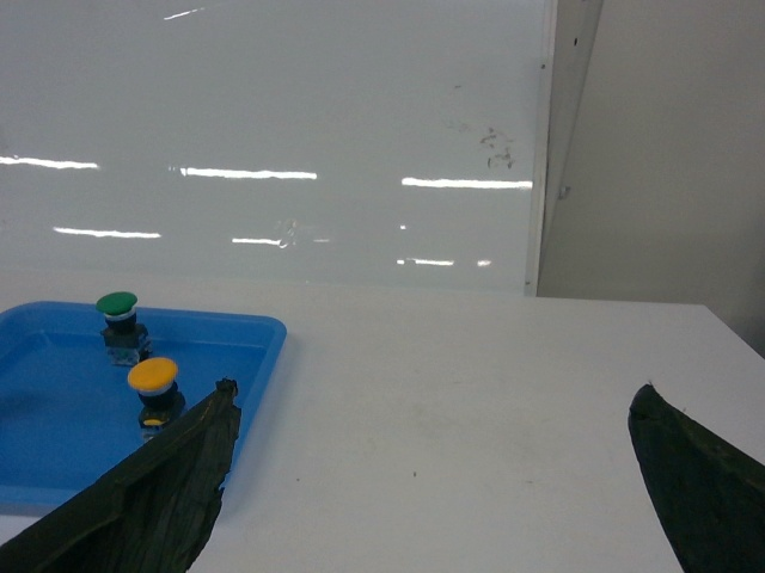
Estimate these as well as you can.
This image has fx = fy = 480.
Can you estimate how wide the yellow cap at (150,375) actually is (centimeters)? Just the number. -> 4
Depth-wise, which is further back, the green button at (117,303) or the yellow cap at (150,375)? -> green button
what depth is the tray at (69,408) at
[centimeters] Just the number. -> 46
